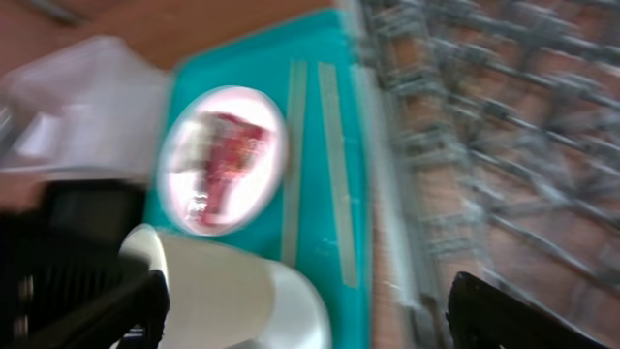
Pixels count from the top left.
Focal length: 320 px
depth to the dish rack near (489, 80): 27 cm
lateral move to align with the dish rack: 16 cm right
tool-frame up/down offset to the dish rack: 3 cm up
